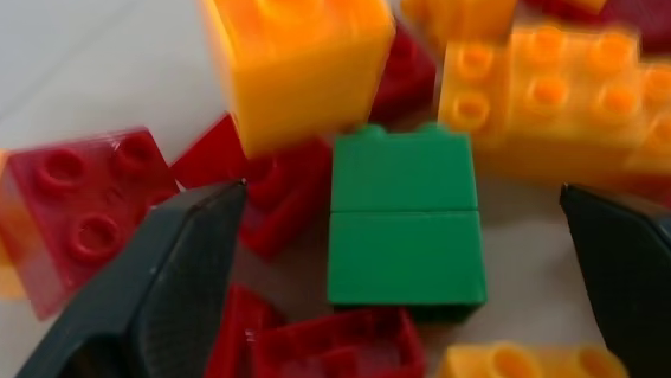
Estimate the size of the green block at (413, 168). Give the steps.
Real size: about 3.1 cm
Endpoints: (334, 170), (473, 167)
Size in the image = sqrt((473 - 334)^2 + (170 - 167)^2) = 139 px
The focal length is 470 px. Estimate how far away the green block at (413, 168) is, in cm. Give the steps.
Distance from the camera = focal length * real size / size in the image = 470 * 3.1 / 139 = 10.5 cm
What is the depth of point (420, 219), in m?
0.099
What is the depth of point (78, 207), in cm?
9.6
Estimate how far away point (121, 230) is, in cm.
9.7
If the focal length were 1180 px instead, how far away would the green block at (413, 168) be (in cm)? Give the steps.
Distance from the camera = focal length * real size / size in the image = 1180 * 3.1 / 139 = 26.3 cm
